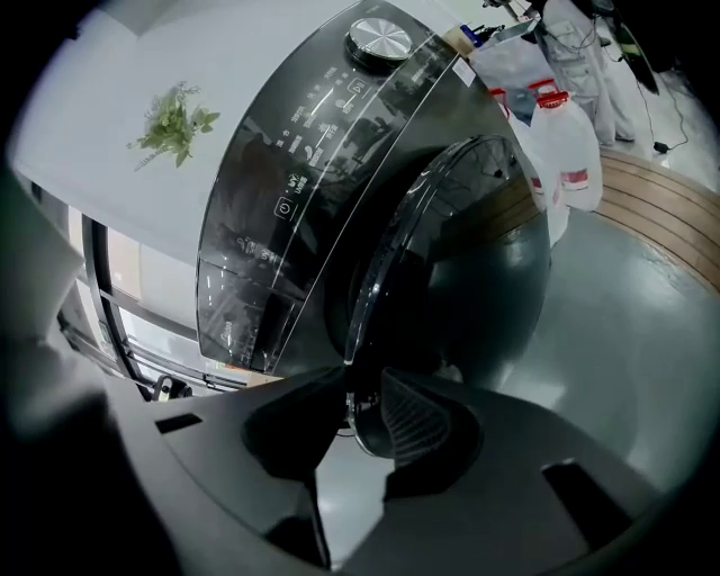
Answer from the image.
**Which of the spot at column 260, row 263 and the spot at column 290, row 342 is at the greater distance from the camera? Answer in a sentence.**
The farther one is the spot at column 290, row 342.

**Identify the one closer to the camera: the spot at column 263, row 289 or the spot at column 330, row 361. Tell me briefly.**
Closer: the spot at column 263, row 289

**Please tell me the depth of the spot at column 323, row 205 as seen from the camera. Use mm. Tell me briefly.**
147 millimeters.

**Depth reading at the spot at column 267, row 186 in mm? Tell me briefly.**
Roughly 125 millimeters.

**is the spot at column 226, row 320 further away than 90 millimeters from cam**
yes

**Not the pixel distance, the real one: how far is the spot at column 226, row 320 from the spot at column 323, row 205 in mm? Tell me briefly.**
About 187 millimeters.

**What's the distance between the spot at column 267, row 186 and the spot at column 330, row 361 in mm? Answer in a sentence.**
The distance is about 274 millimeters.

